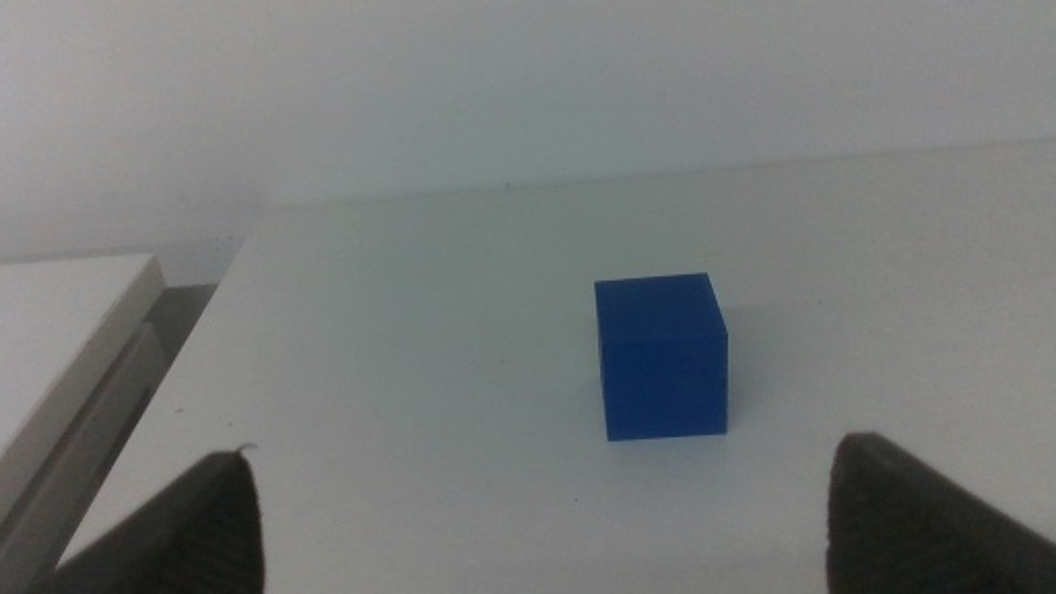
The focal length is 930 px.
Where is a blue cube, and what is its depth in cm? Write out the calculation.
Location: (663, 333)
Edge pixels: (658, 276), (669, 435)
Span in the image = √((669 - 658)² + (435 - 276)²) = 159 px
Physical span ≈ 6.7 cm
Distance = focal length · physical span / span in the image = 930 · 6.7 / 159 = 39.2 cm
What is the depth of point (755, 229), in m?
0.548
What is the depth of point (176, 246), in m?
0.668
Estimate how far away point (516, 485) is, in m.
0.385
